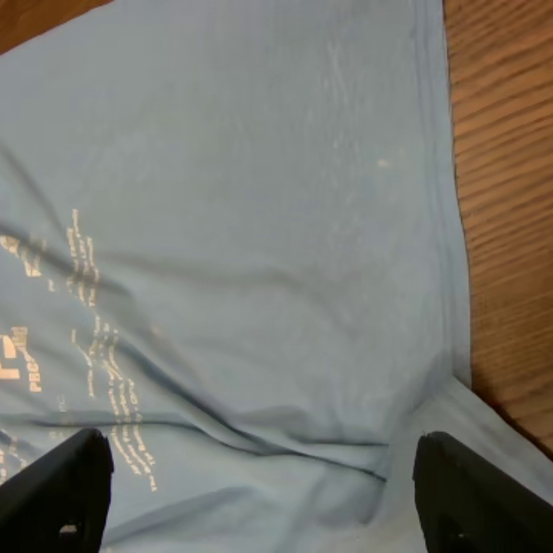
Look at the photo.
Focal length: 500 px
left/right distance from the fingertips to the T-shirt @ [123, 238]
99 millimetres to the left
Tell me how much farther the gripper must advance to line up with the T-shirt @ [123, 238].
260 millimetres
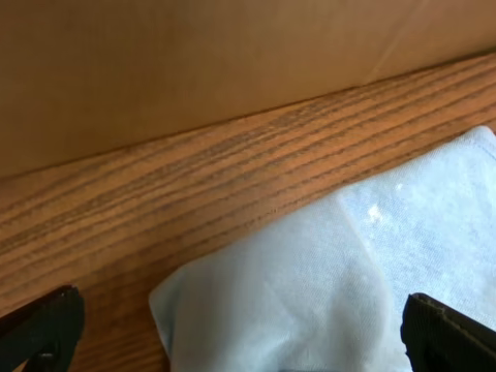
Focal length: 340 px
left/right distance from the fingertips to the blue cloth @ [448, 228]
99 millimetres to the right
Tell me how much farther the gripper must advance to line up with the blue cloth @ [448, 228].
66 millimetres
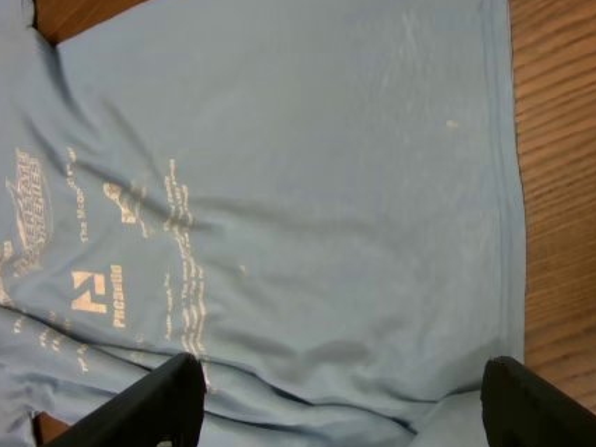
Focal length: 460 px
left/right distance from the fingertips to the T-shirt @ [213, 185]
102 millimetres to the left
Tell me how much farther the gripper must advance to line up with the T-shirt @ [213, 185].
260 millimetres
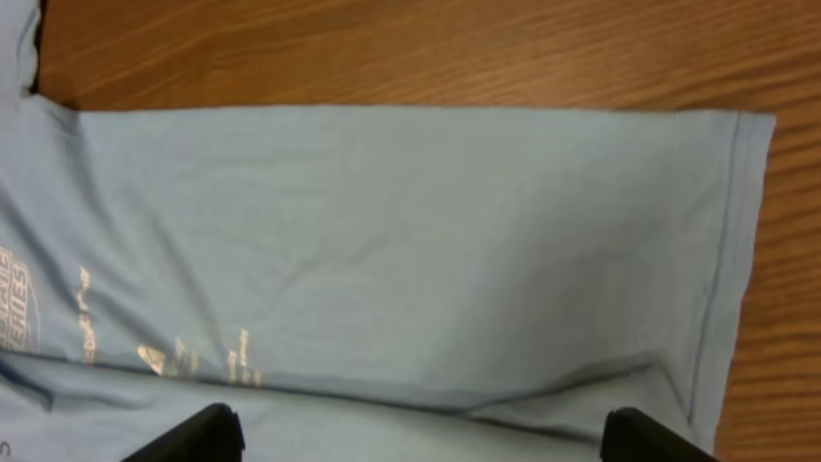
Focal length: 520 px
left/right distance from the fingertips to the T-shirt @ [430, 279]
4 millimetres to the right
Tell me how much farther the gripper must advance to line up with the T-shirt @ [430, 279].
181 millimetres
